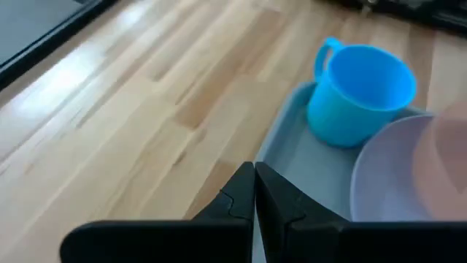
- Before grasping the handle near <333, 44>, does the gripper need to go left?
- no
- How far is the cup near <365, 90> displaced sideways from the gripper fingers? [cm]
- right by 13.7 cm
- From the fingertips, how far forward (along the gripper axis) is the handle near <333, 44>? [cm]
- 19.0 cm
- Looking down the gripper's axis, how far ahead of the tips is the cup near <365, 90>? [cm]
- 17.0 cm
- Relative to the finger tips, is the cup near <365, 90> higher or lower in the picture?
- higher
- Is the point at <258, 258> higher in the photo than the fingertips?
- no
